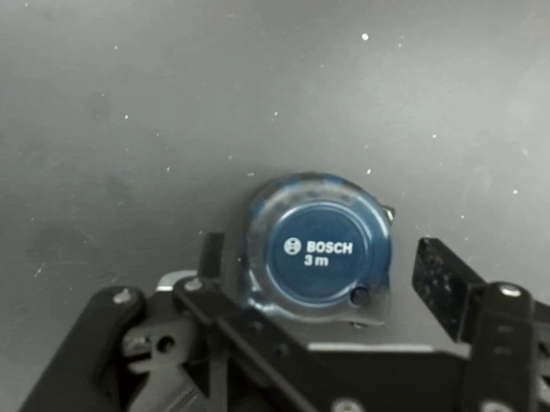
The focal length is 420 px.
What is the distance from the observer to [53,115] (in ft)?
0.590

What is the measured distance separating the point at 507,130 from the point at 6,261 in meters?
0.239

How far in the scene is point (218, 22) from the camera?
0.184m

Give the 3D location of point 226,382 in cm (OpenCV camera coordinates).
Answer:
(-1.2, 4.3, 10.1)

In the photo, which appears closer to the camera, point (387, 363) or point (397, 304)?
point (387, 363)

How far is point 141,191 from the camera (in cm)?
18.7

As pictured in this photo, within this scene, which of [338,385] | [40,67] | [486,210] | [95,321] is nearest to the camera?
[338,385]

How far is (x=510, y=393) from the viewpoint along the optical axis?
0.076m

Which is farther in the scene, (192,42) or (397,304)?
(397,304)

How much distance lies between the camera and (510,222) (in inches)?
8.20

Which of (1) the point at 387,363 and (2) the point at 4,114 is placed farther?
(2) the point at 4,114

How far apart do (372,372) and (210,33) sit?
154mm

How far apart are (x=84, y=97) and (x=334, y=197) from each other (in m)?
0.117

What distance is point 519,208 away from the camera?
0.208 meters

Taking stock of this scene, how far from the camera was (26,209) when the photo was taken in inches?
7.18

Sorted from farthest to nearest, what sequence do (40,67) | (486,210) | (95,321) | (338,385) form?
(486,210), (40,67), (95,321), (338,385)

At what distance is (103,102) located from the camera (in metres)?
0.182

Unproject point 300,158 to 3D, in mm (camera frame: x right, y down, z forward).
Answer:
(11, -22, 194)

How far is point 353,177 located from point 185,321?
11.5cm

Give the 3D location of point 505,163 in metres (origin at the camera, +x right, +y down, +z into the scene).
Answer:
(0.107, -0.020, 0.205)

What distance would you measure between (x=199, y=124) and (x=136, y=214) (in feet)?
0.165

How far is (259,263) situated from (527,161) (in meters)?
0.137

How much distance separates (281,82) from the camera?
0.622 ft
